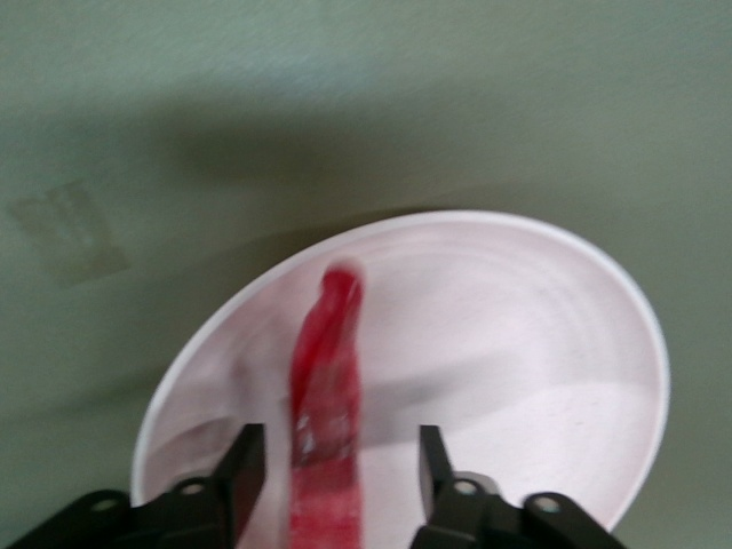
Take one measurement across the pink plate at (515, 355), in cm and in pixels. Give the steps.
Physical size ≈ 18.8 cm
Edge pixels: (159, 387), (667, 372)
Size in the image = √((667 − 159)² + (387 − 372)²) = 508 px
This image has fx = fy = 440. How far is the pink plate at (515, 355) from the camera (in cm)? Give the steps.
Distance = focal length × physical size ÷ size in the image = 440 × 18.8 ÷ 508 = 16.3 cm
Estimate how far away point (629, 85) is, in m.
0.158
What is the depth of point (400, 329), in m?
0.165
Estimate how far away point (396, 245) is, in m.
0.146
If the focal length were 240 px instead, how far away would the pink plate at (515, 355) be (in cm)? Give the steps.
Distance = focal length × physical size ÷ size in the image = 240 × 18.8 ÷ 508 = 8.9 cm
